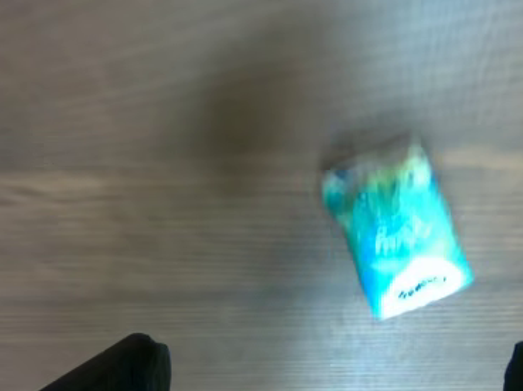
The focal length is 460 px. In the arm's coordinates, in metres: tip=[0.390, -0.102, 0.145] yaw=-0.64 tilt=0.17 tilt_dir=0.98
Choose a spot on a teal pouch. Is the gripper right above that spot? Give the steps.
Teal pouch: pixel (384, 203)
Where the gripper would land: (332, 192)
Offset right in the picture: about 0.024 m
Offset up in the picture: about -0.001 m
Picture right, in the arm's axes = (cos(yaw), sin(yaw)) = (cos(-0.64), sin(-0.64)) = (0.802, -0.597)
Picture up, in the arm's axes = (-sin(yaw), cos(yaw)) = (0.597, 0.802)
Move = offset right * picture right + offset up * picture up = 0.024 * (0.802, -0.597) + (-0.001) * (0.597, 0.802) = (0.019, -0.015) m
Goal = tip + move = (0.390, -0.102) + (0.019, -0.015) = (0.409, -0.117) m
Distance to move = sqrt(0.019^2 + (-0.015)^2) = 0.024 m
Lined up (within 0.02 m)? 0.024 >= 0.02, so no
